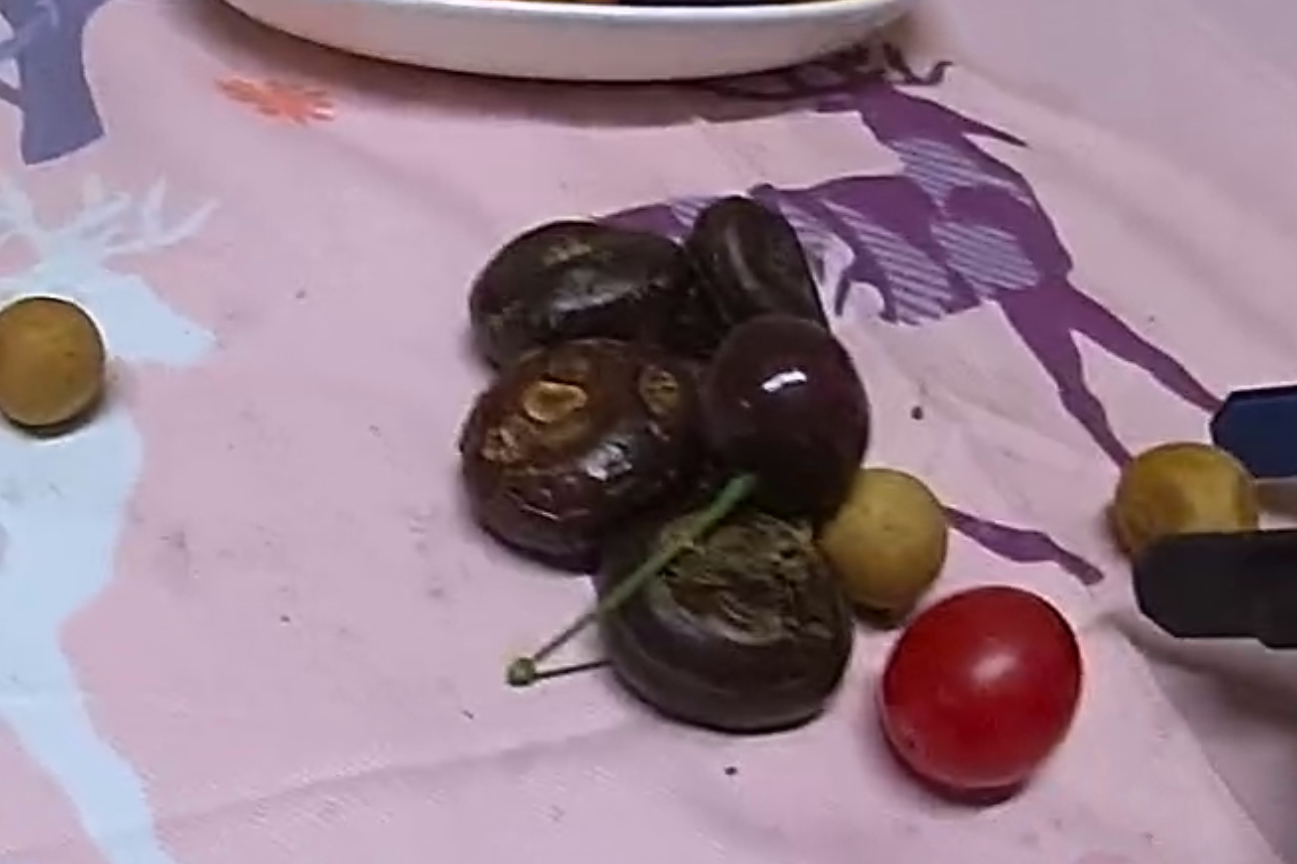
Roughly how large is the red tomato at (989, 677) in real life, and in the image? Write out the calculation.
Real size: about 3.2 cm
Opposite edges: (908, 775), (1050, 605)
Size in the image = sqrt((1050 - 908)^2 + (775 - 605)^2) = 222 px
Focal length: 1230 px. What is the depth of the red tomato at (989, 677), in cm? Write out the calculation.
Distance from the camera = focal length * real size / size in the image = 1230 * 3.2 / 222 = 17.7 cm
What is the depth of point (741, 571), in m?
0.174
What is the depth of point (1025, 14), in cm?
39.5
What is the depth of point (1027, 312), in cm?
26.3
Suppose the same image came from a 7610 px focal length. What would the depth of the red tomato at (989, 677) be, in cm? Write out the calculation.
Distance from the camera = focal length * real size / size in the image = 7610 * 3.2 / 222 = 109.7 cm
